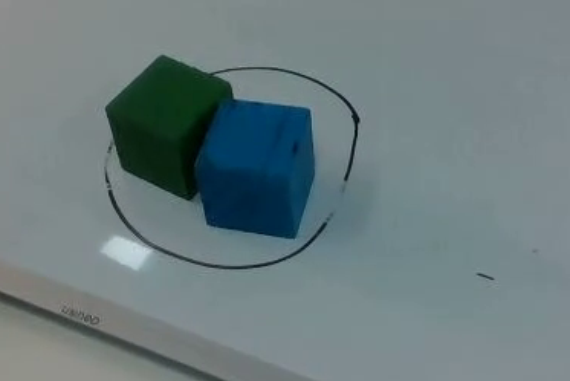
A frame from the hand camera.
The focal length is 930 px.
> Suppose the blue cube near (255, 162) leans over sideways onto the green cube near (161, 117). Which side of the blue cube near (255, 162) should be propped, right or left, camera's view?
Left
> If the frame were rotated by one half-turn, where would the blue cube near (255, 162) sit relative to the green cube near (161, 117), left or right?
Left
